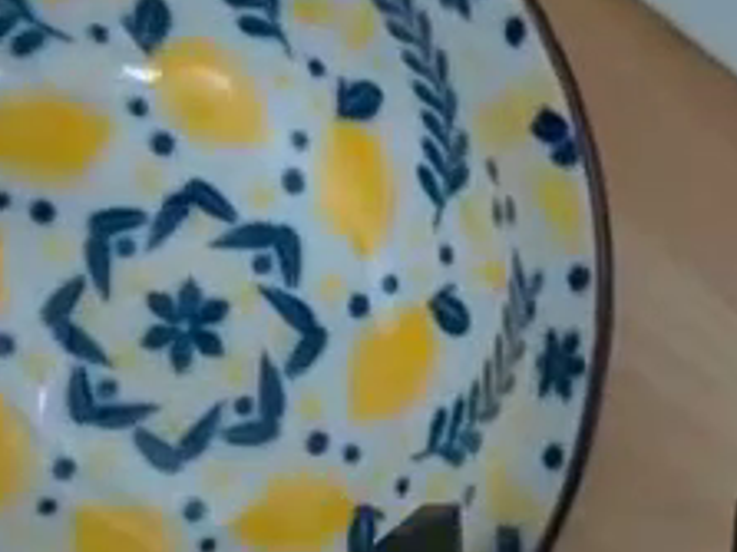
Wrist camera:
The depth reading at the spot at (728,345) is 16.0 cm.
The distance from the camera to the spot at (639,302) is 16.5 cm.
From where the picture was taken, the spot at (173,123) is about 16.1 cm away.
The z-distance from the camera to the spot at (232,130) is 15.9 cm.
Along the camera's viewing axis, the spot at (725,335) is 16.0 cm out.
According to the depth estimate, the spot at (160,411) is 16.1 cm from the camera.
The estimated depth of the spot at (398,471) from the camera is 14.5 cm.
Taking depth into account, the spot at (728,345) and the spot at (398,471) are 5.6 cm apart.
